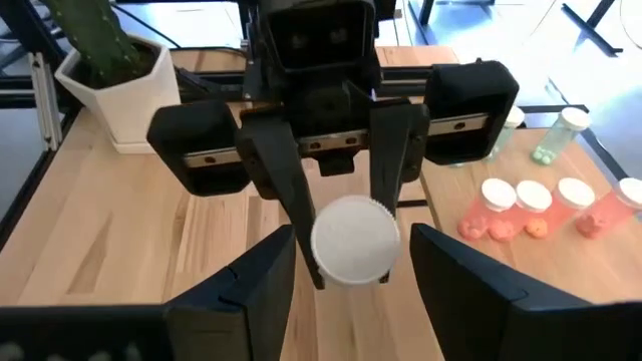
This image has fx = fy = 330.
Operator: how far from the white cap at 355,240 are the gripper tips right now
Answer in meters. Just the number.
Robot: 0.012
